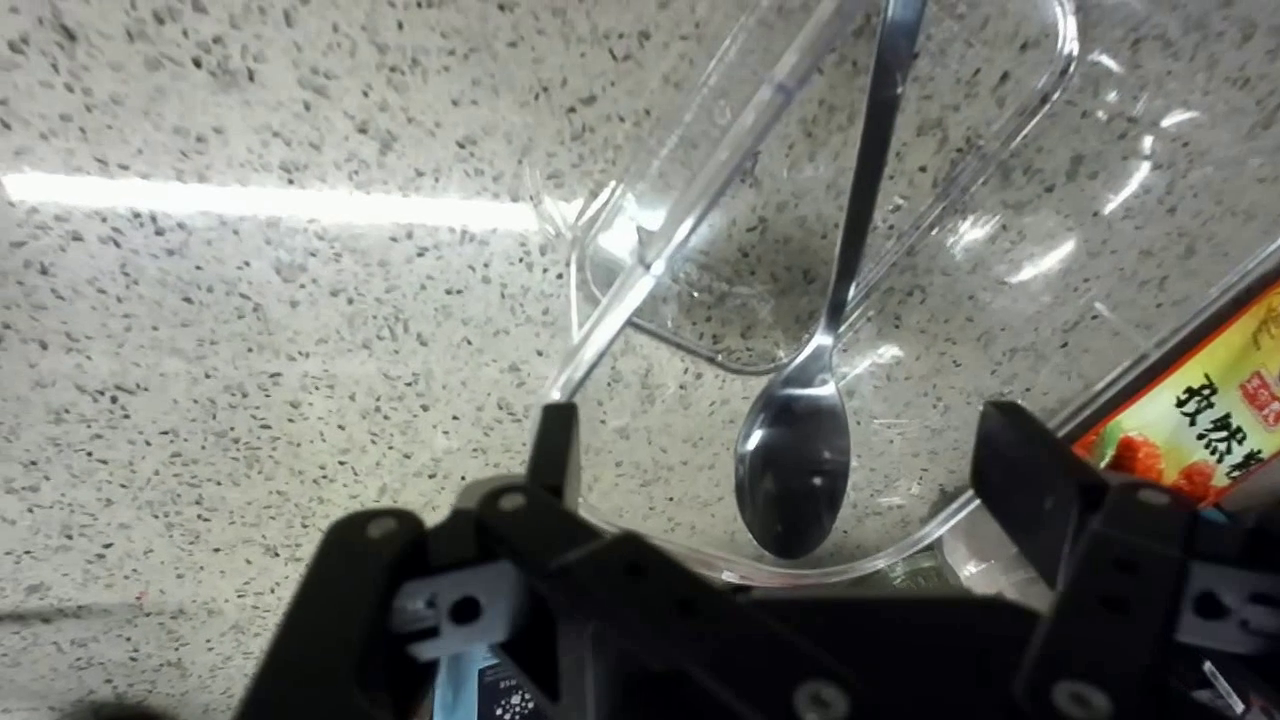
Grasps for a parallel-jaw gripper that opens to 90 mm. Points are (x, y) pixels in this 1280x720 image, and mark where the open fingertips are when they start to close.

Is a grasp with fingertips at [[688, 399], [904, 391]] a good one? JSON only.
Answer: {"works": false, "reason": "slips"}

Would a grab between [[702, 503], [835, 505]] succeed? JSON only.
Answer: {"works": true}

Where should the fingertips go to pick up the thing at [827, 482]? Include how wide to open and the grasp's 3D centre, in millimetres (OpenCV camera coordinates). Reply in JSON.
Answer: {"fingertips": [[708, 468], [866, 453]], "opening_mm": 67, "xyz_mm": [59, 41, 300]}

